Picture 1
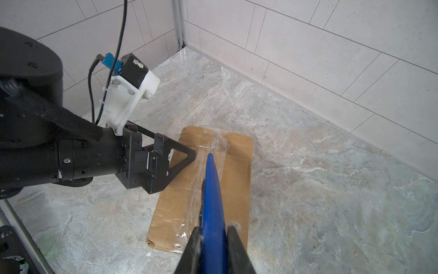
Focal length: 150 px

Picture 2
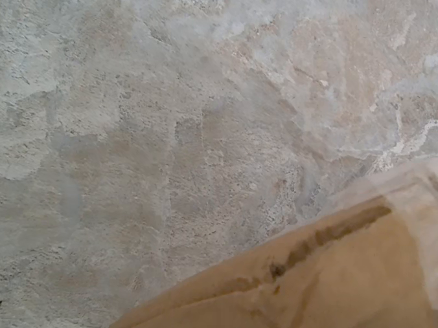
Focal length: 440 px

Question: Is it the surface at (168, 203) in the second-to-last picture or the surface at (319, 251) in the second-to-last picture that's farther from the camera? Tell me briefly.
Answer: The more distant is the surface at (319, 251) in the second-to-last picture.

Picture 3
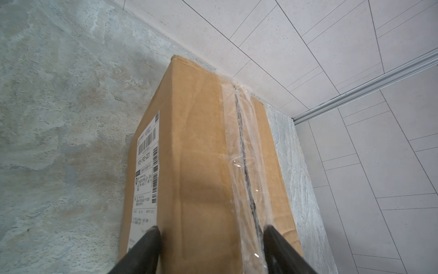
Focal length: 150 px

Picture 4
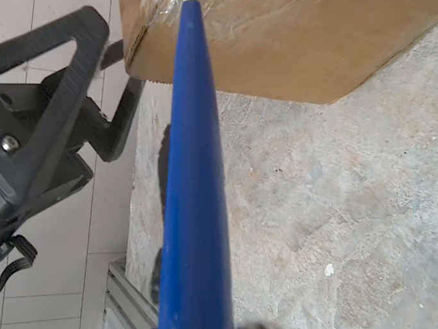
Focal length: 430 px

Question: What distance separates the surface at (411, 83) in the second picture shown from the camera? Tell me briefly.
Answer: I'd say 41.6 cm.

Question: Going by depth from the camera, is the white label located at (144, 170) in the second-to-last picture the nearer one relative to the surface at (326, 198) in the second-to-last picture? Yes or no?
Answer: yes

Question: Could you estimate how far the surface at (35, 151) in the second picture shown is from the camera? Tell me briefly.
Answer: It's 23.3 cm away.

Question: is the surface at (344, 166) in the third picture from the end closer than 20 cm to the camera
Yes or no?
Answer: no

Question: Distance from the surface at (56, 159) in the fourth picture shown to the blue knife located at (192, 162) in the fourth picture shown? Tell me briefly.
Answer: approx 12.1 cm

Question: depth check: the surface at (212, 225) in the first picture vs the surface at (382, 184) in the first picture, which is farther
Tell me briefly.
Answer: I'd go with the surface at (382, 184) in the first picture.

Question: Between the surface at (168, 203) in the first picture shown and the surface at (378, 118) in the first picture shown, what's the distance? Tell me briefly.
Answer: That's roughly 59.5 cm.

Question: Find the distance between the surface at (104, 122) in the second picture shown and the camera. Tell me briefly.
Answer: Roughly 25.6 cm from the viewpoint.

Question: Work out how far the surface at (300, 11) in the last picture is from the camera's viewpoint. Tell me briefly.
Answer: 20.2 cm from the camera.

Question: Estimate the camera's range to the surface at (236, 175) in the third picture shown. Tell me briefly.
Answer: Around 11.2 cm.

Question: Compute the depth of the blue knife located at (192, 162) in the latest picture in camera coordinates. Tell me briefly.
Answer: Estimated at 9.0 cm.

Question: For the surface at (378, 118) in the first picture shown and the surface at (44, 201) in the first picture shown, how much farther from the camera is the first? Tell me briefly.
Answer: My estimate is 7.5 cm.

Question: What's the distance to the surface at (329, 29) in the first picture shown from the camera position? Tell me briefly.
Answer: Roughly 38.3 cm.

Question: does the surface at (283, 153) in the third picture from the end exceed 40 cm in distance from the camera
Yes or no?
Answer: no

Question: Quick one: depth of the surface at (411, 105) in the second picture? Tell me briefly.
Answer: 40.3 cm.

